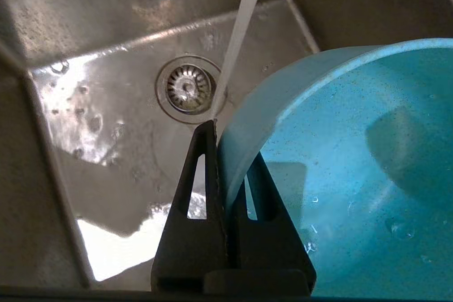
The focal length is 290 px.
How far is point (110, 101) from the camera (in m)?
0.44
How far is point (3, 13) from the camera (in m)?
0.33
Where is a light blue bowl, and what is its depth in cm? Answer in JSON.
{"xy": [357, 119], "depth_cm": 14.3}
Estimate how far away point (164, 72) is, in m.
0.47
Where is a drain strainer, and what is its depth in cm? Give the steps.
Location: (188, 76)
Opposite edges: (180, 120), (191, 55)
Size in pixels = √((191 − 180)² + (120 − 55)²) = 66 px
Actual size ≈ 11.1 cm
Distance from the camera = focal length × actual size / size in pixels = 290 × 11.1 / 66 = 48.8 cm
